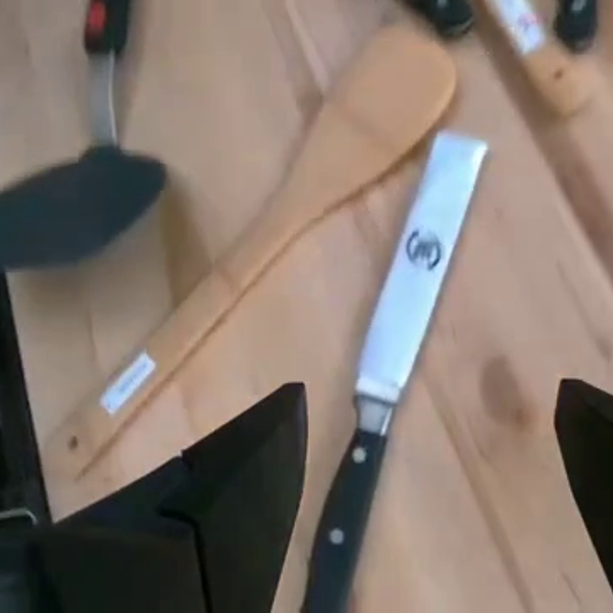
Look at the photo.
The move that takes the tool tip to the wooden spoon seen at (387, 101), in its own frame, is 12mm left, 55mm up and 221mm forward.
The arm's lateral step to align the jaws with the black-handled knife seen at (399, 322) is 6mm left.
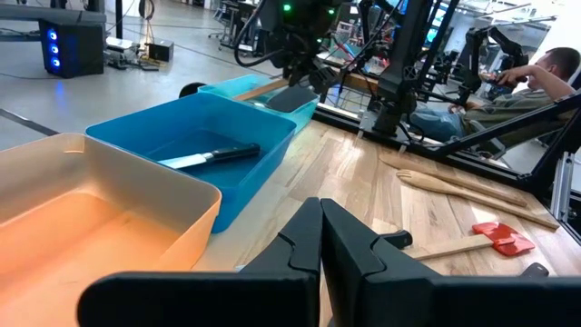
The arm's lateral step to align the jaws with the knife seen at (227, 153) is 114mm left.
